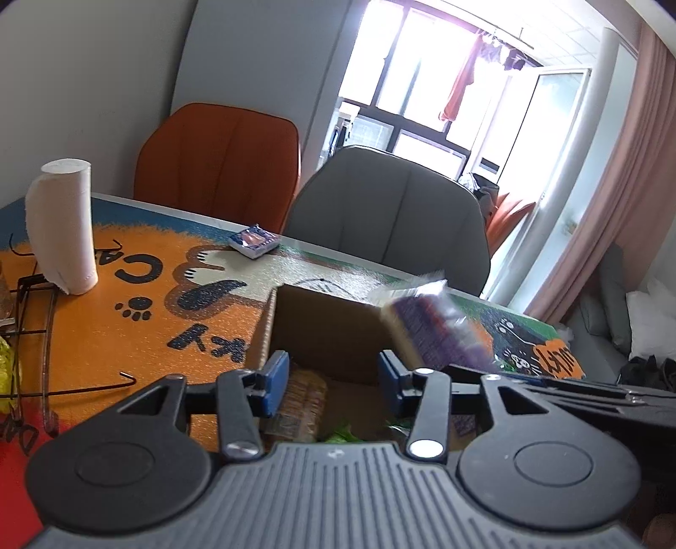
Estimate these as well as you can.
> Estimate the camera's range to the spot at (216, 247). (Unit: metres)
0.444 metres
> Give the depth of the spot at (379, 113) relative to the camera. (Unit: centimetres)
277.7 centimetres
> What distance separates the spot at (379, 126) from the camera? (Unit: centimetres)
285.9 centimetres
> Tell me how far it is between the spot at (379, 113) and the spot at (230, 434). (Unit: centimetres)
323.6 centimetres
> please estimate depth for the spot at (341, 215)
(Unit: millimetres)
682 millimetres
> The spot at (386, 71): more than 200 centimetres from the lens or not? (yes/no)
Yes
